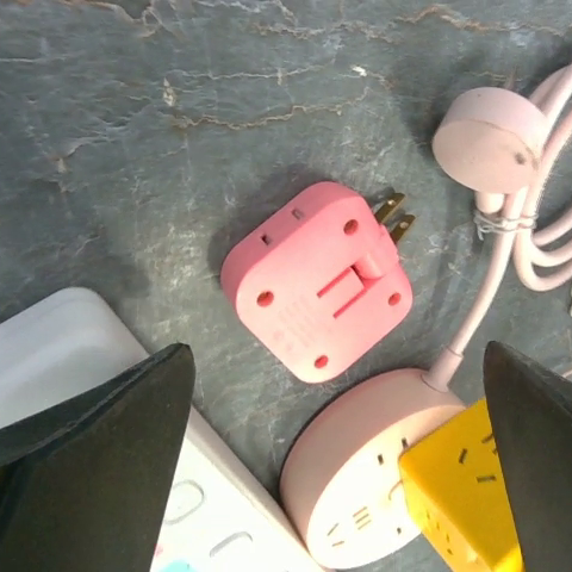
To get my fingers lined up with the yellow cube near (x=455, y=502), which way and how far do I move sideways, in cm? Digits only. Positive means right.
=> 4.7
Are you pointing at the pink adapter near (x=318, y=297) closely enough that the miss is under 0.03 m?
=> Yes
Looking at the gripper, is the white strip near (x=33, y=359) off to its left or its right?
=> left
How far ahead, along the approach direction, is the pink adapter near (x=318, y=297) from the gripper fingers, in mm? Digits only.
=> 28
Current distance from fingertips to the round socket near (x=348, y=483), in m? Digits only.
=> 0.091
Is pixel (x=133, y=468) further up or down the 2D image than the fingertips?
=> Down
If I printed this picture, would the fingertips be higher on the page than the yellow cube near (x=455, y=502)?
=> Yes
